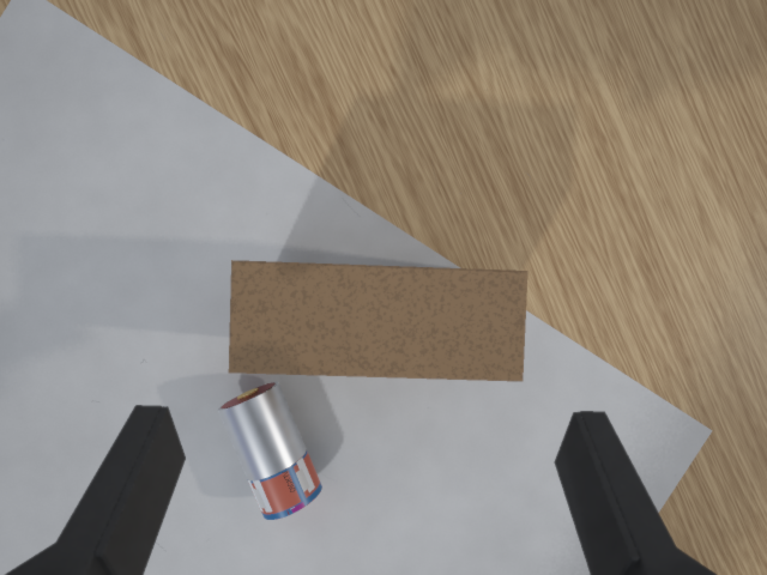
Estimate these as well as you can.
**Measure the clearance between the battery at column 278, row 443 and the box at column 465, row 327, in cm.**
2.0

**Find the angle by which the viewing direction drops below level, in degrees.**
88

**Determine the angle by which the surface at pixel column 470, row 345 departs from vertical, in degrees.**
90

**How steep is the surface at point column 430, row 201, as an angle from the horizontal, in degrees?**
0

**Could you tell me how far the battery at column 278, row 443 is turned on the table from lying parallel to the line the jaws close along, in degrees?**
67

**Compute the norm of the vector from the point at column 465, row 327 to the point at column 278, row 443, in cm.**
11.9

